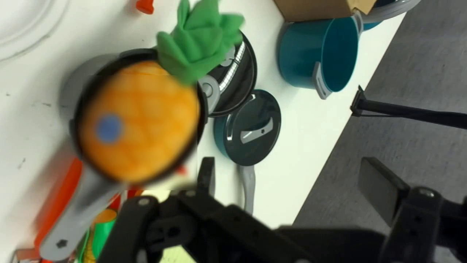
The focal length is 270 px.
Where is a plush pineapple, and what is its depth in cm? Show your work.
Pixel: (140, 121)
Edge pixels: (100, 169), (230, 14)
Size in pixels = √((230 - 100)² + (169 - 14)²) = 202 px
Actual size ≈ 15.5 cm
Depth = focal length × actual size / size in pixels = 270 × 15.5 / 202 = 20.7 cm
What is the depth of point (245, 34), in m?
0.374
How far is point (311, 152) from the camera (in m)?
0.546
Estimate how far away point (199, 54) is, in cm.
20.3
